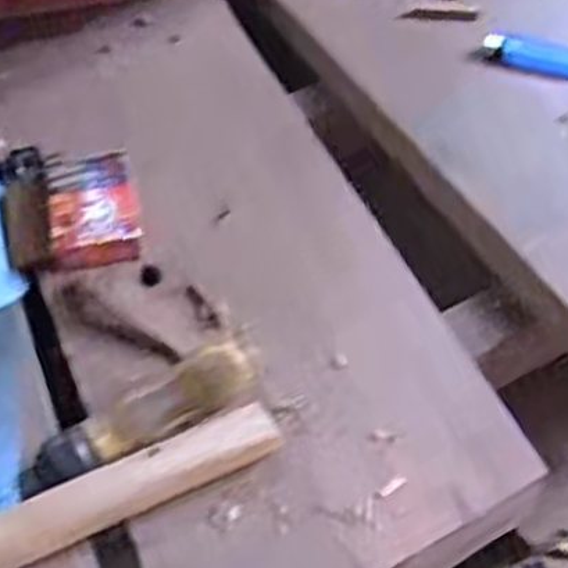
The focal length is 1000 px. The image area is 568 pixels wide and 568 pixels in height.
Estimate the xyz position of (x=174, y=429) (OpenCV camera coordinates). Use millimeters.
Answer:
(-57, 77, 527)

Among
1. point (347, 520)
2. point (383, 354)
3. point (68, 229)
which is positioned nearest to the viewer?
point (347, 520)

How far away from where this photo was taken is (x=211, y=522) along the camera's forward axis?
1.666ft

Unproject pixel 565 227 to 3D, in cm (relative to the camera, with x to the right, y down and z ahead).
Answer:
(18.5, -3.8, 64.6)

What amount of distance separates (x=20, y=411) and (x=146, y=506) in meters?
0.11

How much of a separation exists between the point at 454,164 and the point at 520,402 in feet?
0.56

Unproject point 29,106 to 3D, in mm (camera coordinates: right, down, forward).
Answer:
(-183, -129, 744)

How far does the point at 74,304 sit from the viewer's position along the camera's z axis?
0.60m

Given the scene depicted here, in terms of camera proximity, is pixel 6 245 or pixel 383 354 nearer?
pixel 383 354

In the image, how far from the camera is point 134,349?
58.3 centimetres

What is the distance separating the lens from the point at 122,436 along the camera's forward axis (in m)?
0.52

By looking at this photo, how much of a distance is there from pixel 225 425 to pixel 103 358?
94mm

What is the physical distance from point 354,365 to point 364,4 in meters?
0.38

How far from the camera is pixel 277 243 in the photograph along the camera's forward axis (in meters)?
0.64

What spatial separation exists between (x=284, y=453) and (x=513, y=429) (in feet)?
0.41

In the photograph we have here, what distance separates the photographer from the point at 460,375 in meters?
0.56

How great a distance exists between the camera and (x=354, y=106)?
777 mm

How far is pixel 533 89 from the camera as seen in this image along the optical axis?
0.75m

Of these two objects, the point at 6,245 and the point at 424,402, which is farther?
the point at 6,245

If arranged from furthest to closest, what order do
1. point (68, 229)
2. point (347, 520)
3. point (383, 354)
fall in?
point (68, 229) → point (383, 354) → point (347, 520)

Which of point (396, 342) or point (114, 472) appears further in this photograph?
point (396, 342)

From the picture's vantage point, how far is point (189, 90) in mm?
749

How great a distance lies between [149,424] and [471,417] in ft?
0.57
